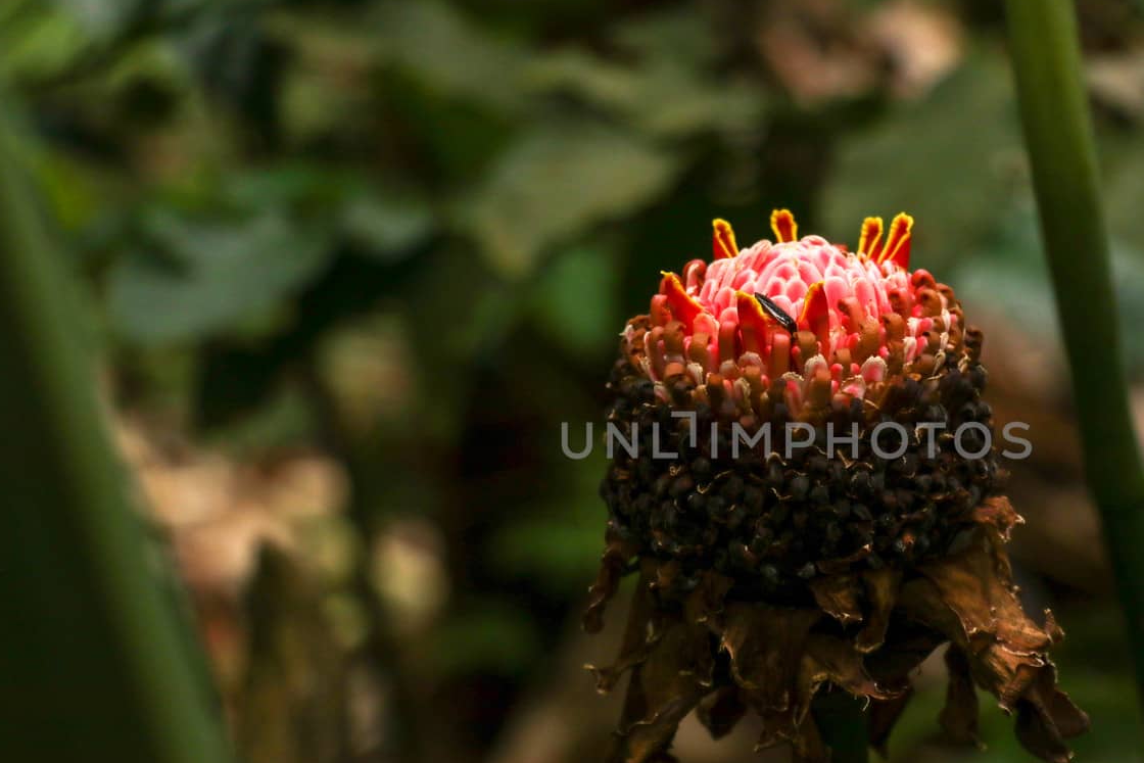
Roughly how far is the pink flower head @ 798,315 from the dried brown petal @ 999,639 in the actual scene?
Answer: About 6.3 centimeters.
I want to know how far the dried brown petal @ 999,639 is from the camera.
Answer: About 39.1 centimeters.
